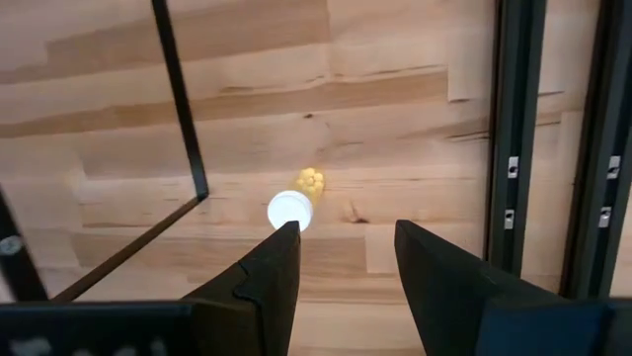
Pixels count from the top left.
[request] Horizontally speaking, is the white cap at pixel x=294, y=206 between the black shelf leg at pixel x=183, y=109 and the right edge of the image?
Options: yes | no
[reply] yes
[request] Panning which way, right or left, would carry the black shelf leg at pixel x=183, y=109 out of view before it ever reaches the centre?
Options: right | left
[reply] right
